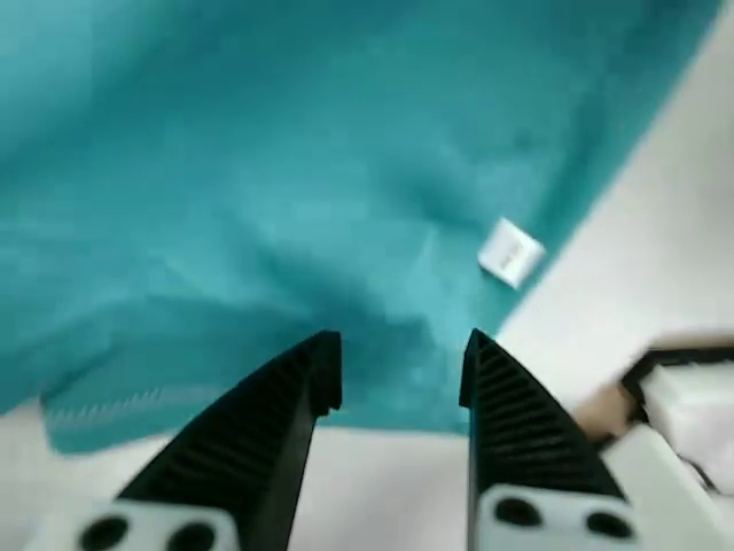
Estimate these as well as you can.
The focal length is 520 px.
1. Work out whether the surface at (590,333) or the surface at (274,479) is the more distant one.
surface at (590,333)
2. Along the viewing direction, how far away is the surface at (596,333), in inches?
7.2
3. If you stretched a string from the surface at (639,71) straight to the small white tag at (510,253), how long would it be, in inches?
2.4
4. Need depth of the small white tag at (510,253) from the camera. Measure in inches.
6.4
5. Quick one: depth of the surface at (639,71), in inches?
5.5
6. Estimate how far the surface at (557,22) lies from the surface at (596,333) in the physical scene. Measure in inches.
4.1
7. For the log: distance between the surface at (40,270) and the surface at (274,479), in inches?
3.7
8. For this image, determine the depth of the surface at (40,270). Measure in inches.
5.4
